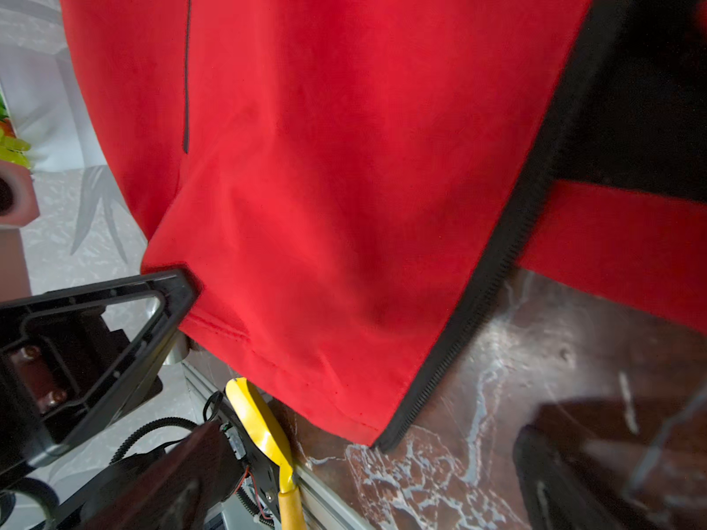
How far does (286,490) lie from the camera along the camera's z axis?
0.25 m

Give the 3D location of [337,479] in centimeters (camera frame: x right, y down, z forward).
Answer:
(-1.1, 14.0, 20.7)

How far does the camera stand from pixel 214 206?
0.14 metres

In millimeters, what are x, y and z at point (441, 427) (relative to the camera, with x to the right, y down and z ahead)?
(37, 65, 124)

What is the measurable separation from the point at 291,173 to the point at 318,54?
0.04 m

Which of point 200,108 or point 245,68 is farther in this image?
point 200,108

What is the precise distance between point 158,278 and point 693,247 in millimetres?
181

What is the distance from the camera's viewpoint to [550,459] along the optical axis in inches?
2.88

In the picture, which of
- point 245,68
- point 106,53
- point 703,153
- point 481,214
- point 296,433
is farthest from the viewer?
point 296,433

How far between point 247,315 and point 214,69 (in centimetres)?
10.5

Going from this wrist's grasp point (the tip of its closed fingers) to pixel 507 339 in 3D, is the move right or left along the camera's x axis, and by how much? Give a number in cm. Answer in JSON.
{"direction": "right", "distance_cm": 4.8}

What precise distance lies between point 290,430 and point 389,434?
13.7 cm

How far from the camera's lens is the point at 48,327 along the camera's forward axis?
0.14m

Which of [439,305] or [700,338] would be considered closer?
[700,338]

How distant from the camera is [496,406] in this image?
0.10 meters

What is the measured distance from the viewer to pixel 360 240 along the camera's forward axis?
109 mm

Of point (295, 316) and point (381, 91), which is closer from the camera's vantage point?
point (381, 91)

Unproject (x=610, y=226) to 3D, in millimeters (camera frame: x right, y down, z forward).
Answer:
(60, -8, 67)

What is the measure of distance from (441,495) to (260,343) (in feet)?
0.35

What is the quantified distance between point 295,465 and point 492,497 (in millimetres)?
196

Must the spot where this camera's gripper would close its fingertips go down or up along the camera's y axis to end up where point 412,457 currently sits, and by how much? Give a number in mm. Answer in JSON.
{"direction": "down", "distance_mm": 36}

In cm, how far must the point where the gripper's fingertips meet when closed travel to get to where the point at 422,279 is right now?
5.3

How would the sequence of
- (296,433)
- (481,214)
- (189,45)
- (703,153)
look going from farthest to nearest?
(296,433) → (189,45) → (481,214) → (703,153)

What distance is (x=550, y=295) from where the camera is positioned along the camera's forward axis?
0.08m

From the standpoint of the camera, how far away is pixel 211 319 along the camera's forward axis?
6.17 inches

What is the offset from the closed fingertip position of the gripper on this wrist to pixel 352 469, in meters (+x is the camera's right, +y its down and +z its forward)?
(-0.002, 0.071, 0.094)

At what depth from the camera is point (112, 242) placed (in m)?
0.54
